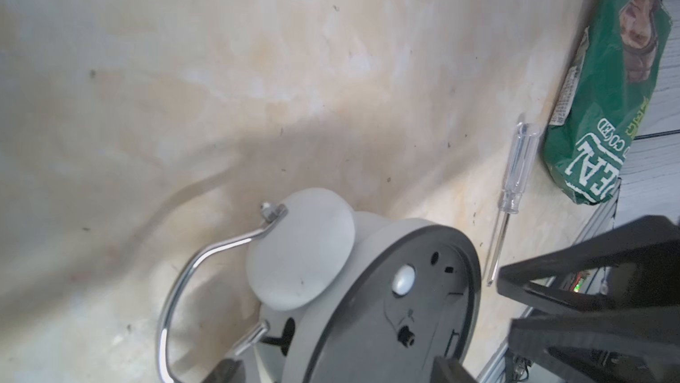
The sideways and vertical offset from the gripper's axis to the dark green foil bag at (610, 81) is 26.2 cm to the right and 5.2 cm up.
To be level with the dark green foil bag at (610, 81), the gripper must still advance 23.2 cm.
